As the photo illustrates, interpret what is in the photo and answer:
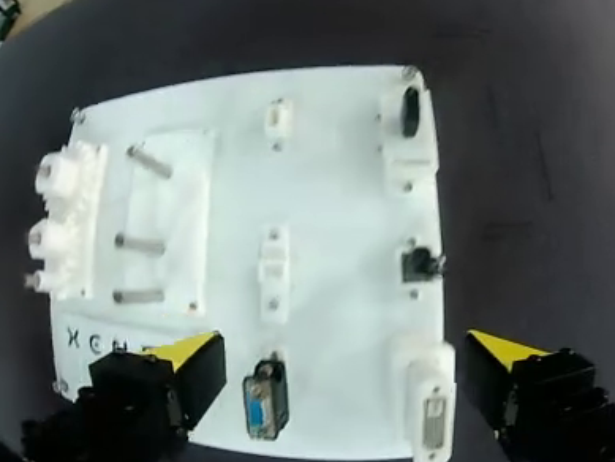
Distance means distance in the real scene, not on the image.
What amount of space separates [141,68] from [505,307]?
13.32 inches

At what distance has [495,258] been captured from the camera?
0.588 ft

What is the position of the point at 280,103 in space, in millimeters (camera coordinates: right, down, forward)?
(-18, -78, 195)

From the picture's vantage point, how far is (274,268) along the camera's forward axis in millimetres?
187

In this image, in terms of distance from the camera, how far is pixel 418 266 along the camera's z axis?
16.1 cm

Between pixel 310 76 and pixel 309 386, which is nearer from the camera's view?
pixel 309 386

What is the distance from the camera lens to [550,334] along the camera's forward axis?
0.541ft

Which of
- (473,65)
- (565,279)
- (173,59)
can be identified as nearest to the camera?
(565,279)

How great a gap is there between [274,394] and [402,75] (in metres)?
0.202

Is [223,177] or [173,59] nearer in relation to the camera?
[223,177]

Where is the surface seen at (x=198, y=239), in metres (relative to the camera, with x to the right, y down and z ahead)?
(-0.067, 0.006, 0.198)

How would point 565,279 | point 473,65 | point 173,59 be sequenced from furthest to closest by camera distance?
point 173,59 → point 473,65 → point 565,279

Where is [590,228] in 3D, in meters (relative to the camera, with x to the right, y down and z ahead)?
(0.192, 0.000, 0.169)

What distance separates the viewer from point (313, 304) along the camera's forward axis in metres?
0.187

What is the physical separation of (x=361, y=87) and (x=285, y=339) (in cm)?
16.3

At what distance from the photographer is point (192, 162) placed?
0.206 meters

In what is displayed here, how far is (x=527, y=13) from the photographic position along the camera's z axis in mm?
202

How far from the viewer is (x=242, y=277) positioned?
0.640 ft

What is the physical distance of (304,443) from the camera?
0.576 feet

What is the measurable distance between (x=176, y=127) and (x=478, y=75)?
220mm

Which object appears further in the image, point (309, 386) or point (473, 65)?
point (473, 65)

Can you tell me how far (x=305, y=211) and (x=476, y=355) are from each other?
0.131 meters

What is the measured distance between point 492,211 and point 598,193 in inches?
3.71
